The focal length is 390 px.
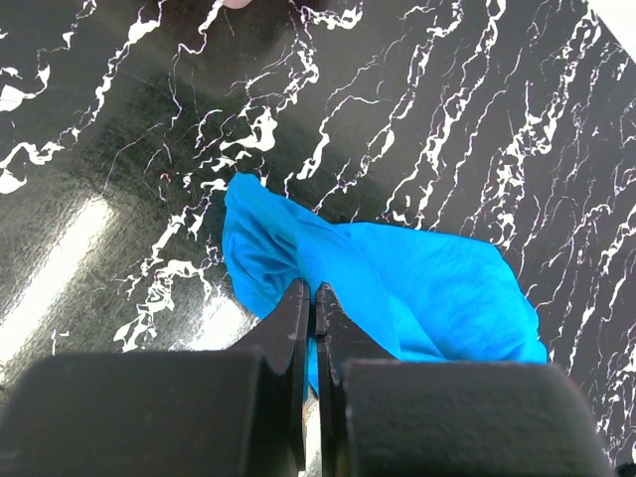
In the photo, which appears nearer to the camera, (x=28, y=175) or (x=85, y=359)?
(x=85, y=359)

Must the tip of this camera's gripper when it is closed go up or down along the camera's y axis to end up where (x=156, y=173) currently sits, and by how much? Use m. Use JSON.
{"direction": "up", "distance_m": 0.076}

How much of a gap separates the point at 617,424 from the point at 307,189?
0.56 meters

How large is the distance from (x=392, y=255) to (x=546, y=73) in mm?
327

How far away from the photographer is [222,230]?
13.26 inches

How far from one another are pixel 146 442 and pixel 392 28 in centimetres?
44.4

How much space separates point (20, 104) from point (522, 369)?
14.24 inches

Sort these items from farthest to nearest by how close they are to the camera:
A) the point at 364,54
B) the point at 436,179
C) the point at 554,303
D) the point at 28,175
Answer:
the point at 554,303, the point at 436,179, the point at 364,54, the point at 28,175

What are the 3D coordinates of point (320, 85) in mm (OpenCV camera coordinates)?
(1, -149, 368)

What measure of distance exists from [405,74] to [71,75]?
305 millimetres

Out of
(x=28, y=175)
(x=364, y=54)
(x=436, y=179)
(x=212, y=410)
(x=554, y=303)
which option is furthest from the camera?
(x=554, y=303)

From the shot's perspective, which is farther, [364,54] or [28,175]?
[364,54]

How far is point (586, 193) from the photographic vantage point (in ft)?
1.67

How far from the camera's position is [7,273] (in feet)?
0.92

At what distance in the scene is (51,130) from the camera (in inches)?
11.38

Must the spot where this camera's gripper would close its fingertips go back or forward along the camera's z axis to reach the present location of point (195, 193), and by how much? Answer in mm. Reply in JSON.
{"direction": "forward", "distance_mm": 179}

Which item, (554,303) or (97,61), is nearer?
(97,61)

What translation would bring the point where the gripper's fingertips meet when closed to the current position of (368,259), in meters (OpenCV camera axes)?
(0.045, -0.004, 0.196)

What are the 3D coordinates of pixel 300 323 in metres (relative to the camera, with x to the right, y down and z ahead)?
(-0.005, 0.021, 0.100)

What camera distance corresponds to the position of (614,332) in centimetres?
53.5

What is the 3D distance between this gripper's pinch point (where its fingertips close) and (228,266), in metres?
0.20

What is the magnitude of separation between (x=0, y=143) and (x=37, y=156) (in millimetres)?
23

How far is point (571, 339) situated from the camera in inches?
19.83

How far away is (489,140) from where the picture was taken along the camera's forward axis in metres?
0.45

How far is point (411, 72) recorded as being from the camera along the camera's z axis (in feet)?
1.33

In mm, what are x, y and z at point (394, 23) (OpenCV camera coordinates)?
(77, -226, 397)

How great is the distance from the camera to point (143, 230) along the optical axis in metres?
0.31
